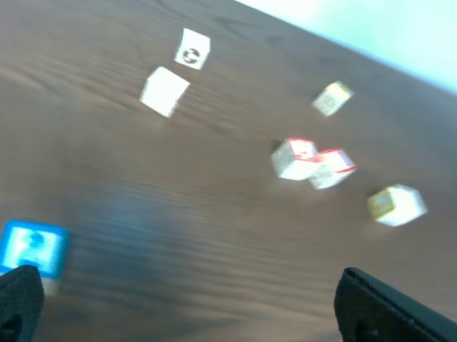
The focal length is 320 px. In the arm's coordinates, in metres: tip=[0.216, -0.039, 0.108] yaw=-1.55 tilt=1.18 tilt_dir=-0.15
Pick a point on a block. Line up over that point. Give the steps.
Block: pixel (165, 86)
Spot straight below the gripper: below the picture
Gap right in the picture ≈ 0.014 m
Gap up in the picture ≈ 0.215 m
Picture right, in the arm's axes = (cos(yaw), sin(yaw)) = (cos(-1.55), sin(-1.55)) = (0.021, -1.000)
Picture up, in the arm's axes = (-sin(yaw), cos(yaw)) = (1.000, 0.021)
Move = gap right * picture right + gap up * picture up = 0.014 * (0.021, -1.000) + 0.215 * (1.000, 0.021) = (0.215, -0.009) m
New position = tip + move = (0.216, -0.039) + (0.215, -0.009) = (0.431, -0.048) m
Length of the move = sqrt(0.215^2 + (-0.009)^2) = 0.215 m
Lined up to begin with (within 0.02 m)? 0.215 >= 0.02, so no
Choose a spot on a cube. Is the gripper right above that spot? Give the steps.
Cube: pixel (396, 205)
Spot straight below the gripper: below the picture
Gap right in the picture ≈ 0.274 m
Gap up in the picture ≈ 0.150 m
Picture right, in the arm's axes = (cos(yaw), sin(yaw)) = (cos(-1.55), sin(-1.55)) = (0.021, -1.000)
Picture up, in the arm's axes = (-sin(yaw), cos(yaw)) = (1.000, 0.021)
Move = gap right * picture right + gap up * picture up = 0.274 * (0.021, -1.000) + 0.150 * (1.000, 0.021) = (0.156, -0.271) m
New position = tip + move = (0.216, -0.039) + (0.156, -0.271) = (0.372, -0.310) m
Length of the move = sqrt(0.156^2 + (-0.271)^2) = 0.313 m
Lined up (within 0.02 m)? 0.313 >= 0.02, so no
